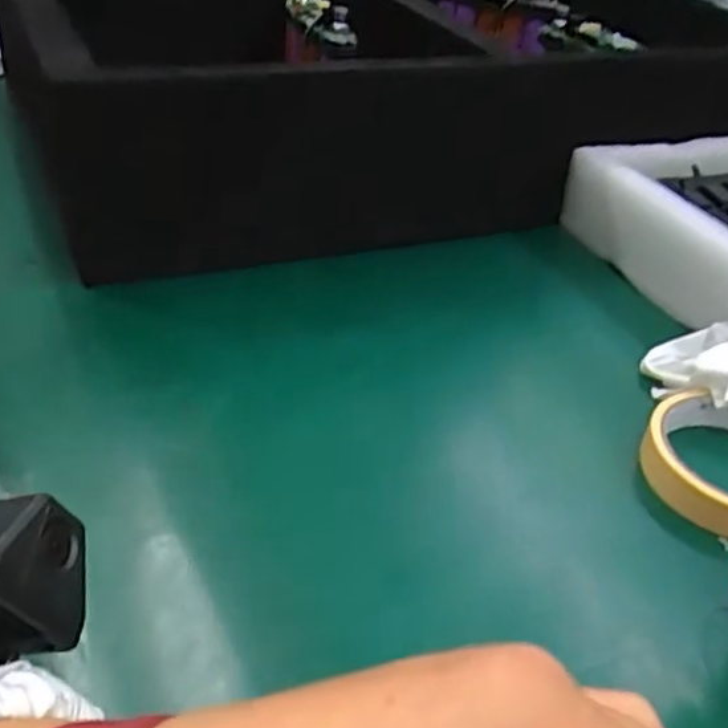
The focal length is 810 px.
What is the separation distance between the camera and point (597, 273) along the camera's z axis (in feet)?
1.78

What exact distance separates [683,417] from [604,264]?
167mm

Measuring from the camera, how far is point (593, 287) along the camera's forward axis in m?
0.53

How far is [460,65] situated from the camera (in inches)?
20.03

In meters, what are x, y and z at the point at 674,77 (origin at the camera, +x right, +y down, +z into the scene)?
(0.211, -0.194, 0.568)

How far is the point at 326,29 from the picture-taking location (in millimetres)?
601

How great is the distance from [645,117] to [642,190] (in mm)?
86

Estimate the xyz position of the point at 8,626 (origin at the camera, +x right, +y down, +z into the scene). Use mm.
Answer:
(-76, 56, 171)

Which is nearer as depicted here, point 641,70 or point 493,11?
point 641,70

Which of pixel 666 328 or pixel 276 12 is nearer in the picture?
pixel 666 328

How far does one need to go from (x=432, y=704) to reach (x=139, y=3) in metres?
0.77

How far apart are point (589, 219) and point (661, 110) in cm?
8.9

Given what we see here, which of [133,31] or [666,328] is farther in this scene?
[133,31]

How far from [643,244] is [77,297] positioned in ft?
1.16

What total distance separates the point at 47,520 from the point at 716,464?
345 mm

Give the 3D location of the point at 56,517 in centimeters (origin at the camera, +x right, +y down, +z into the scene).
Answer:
(-7.0, 3.5, 18.3)

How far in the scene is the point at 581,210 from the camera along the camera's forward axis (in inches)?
22.97

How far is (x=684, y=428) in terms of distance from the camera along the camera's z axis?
42.1cm

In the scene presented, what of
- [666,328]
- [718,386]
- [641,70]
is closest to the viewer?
[718,386]

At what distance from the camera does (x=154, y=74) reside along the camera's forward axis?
439 mm

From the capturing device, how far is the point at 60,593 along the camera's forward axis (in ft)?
0.60

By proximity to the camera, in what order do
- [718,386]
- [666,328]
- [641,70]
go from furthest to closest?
[641,70], [666,328], [718,386]

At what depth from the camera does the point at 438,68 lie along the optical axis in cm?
50.4
